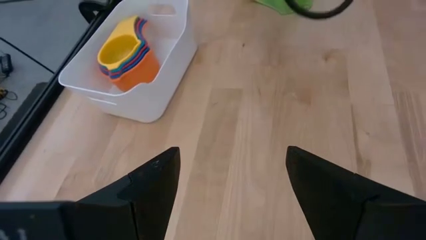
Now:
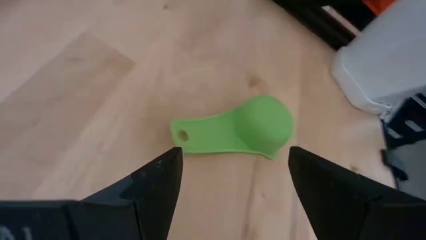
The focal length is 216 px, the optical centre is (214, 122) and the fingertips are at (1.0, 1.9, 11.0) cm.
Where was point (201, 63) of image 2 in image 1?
[281, 66]
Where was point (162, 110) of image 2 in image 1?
[268, 108]
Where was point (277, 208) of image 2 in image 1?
[386, 139]
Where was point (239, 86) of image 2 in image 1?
[316, 64]
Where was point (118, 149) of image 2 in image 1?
[254, 137]
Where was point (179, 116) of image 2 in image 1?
[280, 106]
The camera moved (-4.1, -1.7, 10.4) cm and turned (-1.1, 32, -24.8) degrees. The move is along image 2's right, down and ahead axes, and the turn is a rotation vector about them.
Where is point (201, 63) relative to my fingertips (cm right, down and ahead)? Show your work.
Match in image 1: (281, 66)
Lens distortion: small
With the camera's turn undone = (281, 66) rotated by (1.1, -32, 24.8) degrees = (179, 70)
Disparity in x = 179 - 201 = -22 px
Pixels from centre = 179 - 214 = -35 px
Depth = (focal length * move right - pixels from centre * move ahead) / disparity = (216 * (-4.1) - (-35) * 10.4) / (-22) = (-885.6 - (-364)) / (-22) = -521.6 / (-22) = 23.7 cm
Right of the camera = (x - centre x) * depth / focal length = (201 - 214) * 23.7 / 216 = -1.4 cm
Down from the camera = (y - centre y) * depth / focal length = (63 - 122) * 23.7 / 216 = -6.5 cm
Offset = (right, down, depth) - fingertips = (-1.4, -6.5, 23.7) - (1.0, 1.9, 11.0) = (-2.4, -8.4, 12.7) cm
Between the fingers? no
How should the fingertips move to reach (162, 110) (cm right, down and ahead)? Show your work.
Match in image 1: (268, 108)
Lens distortion: small, but the parallax is too slight for a reliable depth
Estimated depth ~ 18.4 cm
Right of the camera = (x - centre x) * depth / focal length = (162 - 214) * 18.4 / 216 = -4.4 cm
Down from the camera = (y - centre y) * depth / focal length = (110 - 122) * 18.4 / 216 = -1.0 cm
Offset = (right, down, depth) - fingertips = (-4.4, -1.0, 18.4) - (1.0, 1.9, 11.0) = (-5.4, -2.9, 7.4) cm
Between the fingers? no
